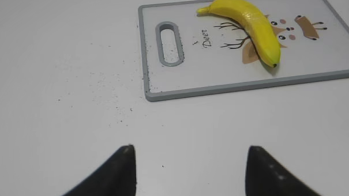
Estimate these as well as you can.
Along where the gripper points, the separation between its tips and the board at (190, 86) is 296 millimeters.
